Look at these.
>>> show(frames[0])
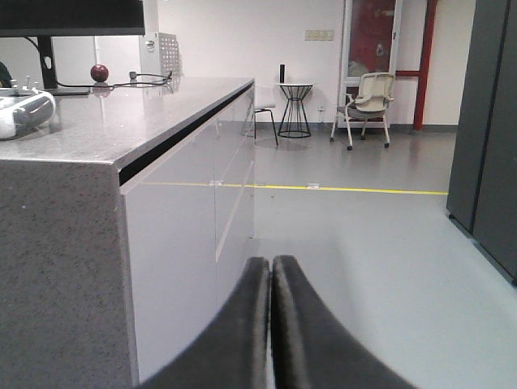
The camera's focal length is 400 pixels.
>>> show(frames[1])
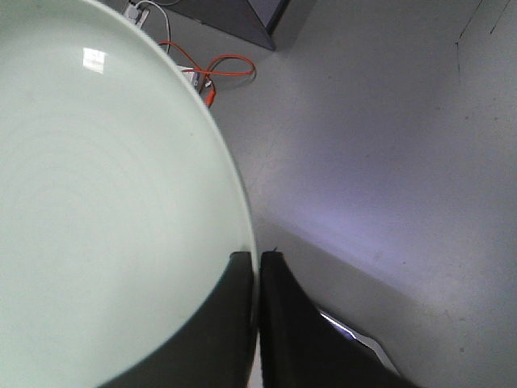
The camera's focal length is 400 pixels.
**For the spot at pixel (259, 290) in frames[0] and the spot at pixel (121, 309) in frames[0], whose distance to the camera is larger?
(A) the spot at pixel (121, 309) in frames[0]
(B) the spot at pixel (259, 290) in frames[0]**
(A) the spot at pixel (121, 309) in frames[0]

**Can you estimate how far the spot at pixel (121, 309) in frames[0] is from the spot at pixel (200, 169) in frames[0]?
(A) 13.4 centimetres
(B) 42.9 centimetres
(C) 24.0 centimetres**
(B) 42.9 centimetres

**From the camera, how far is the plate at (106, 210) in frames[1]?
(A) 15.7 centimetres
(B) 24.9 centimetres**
(A) 15.7 centimetres

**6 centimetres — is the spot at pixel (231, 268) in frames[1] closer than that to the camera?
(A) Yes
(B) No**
(B) No

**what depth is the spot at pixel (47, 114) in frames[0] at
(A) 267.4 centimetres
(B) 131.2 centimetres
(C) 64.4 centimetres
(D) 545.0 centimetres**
(C) 64.4 centimetres

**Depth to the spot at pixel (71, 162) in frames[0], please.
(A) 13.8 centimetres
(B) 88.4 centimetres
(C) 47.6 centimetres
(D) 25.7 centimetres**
(C) 47.6 centimetres

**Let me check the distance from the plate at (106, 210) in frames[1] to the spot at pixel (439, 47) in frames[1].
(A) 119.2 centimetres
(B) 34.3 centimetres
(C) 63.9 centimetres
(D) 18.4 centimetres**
(A) 119.2 centimetres

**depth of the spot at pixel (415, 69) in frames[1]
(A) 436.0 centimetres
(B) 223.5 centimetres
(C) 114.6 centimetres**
(C) 114.6 centimetres

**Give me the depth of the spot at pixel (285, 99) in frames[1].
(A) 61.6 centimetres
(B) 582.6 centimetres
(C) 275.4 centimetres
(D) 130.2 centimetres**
(D) 130.2 centimetres

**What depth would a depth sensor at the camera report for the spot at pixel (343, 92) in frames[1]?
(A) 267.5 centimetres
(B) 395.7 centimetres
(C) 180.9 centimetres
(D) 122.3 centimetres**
(D) 122.3 centimetres

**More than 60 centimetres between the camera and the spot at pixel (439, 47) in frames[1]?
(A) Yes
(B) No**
(A) Yes

